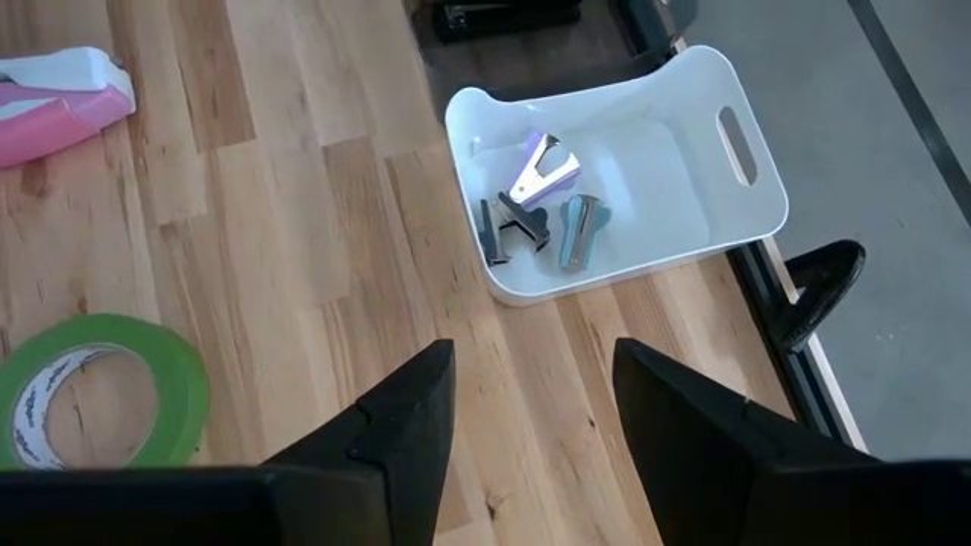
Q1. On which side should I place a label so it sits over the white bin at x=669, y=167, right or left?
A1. Right.

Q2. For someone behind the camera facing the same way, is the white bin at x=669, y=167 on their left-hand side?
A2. No.

